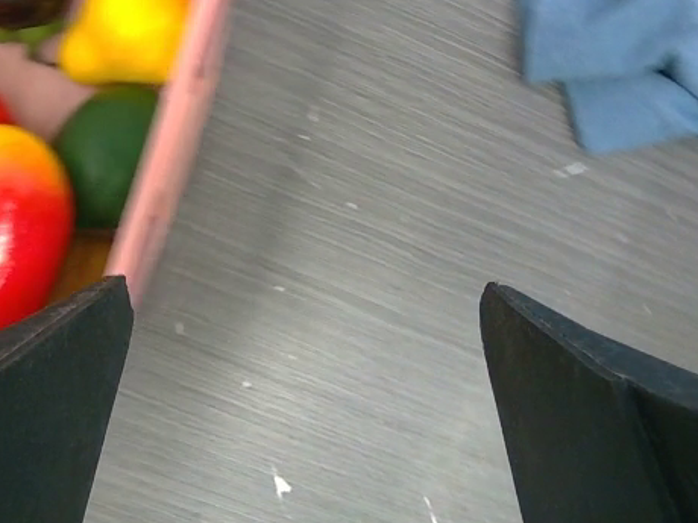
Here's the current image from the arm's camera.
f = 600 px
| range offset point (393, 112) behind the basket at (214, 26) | 17.8 centimetres |
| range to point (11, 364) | 8.8 centimetres |
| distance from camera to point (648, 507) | 8.0 centimetres |
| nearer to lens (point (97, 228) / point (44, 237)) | point (44, 237) |
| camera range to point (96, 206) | 31.2 centimetres |
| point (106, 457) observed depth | 37.3 centimetres |
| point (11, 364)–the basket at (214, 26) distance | 17.6 centimetres |
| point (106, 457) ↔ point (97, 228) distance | 15.1 centimetres |
